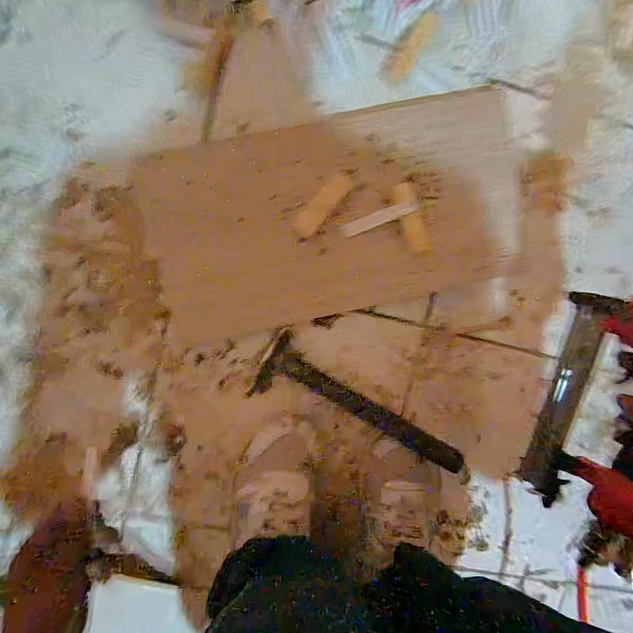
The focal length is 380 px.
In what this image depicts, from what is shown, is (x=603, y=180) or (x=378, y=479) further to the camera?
(x=603, y=180)

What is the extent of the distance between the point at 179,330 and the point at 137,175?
0.176 metres

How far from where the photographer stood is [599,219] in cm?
47.5

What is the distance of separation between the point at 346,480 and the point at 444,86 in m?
0.461

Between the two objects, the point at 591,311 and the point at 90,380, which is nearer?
the point at 591,311

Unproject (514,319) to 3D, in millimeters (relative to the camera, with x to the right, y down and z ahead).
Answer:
(248, 3, 476)

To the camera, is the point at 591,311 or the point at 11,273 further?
the point at 11,273

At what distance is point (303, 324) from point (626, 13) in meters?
0.522

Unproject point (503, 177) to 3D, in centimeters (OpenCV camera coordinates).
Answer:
(21.7, -16.2, 44.4)

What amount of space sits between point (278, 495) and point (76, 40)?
1.735 ft

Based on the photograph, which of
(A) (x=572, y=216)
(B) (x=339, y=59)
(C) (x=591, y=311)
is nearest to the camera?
(C) (x=591, y=311)

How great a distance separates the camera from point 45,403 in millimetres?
431

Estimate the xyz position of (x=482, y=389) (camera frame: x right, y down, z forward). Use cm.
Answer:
(21.0, 9.2, 48.2)

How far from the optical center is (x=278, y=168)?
42.5 centimetres

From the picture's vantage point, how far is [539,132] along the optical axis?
45.6 centimetres

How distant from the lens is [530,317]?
0.476 meters

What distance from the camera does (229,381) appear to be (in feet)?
1.467

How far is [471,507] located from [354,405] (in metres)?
0.213

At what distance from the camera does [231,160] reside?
42.4cm

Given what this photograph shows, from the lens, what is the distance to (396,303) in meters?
0.455

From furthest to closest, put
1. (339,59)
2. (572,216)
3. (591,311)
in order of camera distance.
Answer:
(572,216) → (339,59) → (591,311)

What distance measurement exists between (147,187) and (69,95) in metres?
0.125

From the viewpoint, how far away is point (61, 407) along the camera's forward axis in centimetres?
43.4
